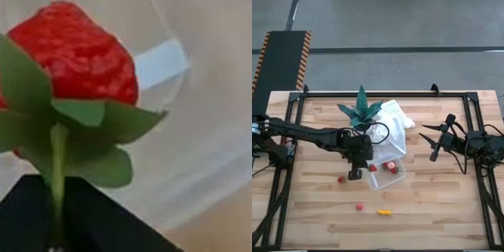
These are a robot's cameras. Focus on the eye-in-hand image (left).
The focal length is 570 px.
The camera is separated from the red strawberry at (64, 64) by 108mm.
The camera is separated from the point at (28, 140) by 111mm.
The camera is separated from the point at (189, 177) by 209mm.
The camera is separated from the point at (11, 89) by 107mm.
The camera is separated from the point at (70, 160) by 112mm.
